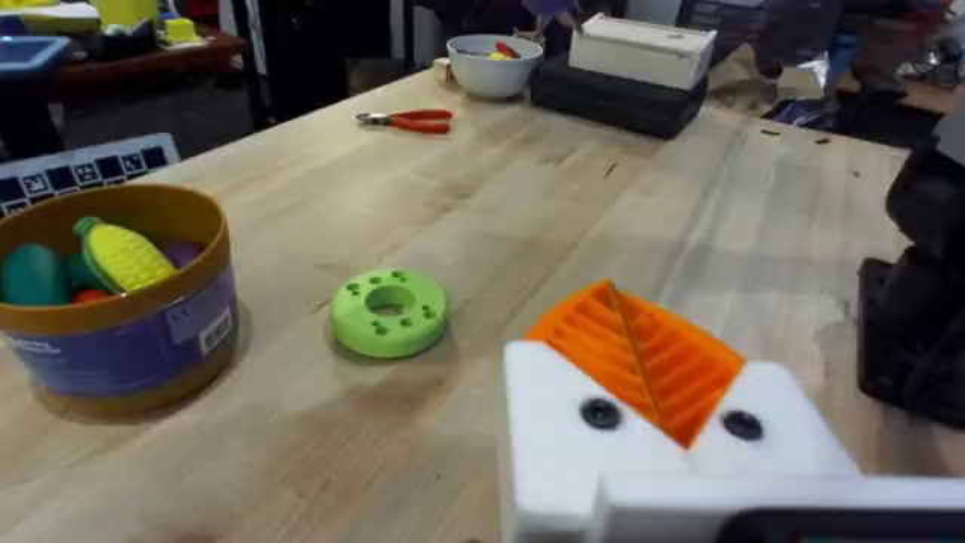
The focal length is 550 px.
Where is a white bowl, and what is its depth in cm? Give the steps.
Position in the image: (490, 77)
Opposite edges: (451, 66), (536, 66)
Apparent size = 536 - 451 = 85 px
Physical size ≈ 12.8 cm
Distance from the camera = focal length * physical size / apparent size = 550 * 12.8 / 85 = 82.8 cm
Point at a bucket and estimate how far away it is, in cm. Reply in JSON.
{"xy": [122, 353], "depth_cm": 30.4}
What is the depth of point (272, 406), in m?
0.357
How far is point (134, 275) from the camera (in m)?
0.326
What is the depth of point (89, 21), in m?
1.375
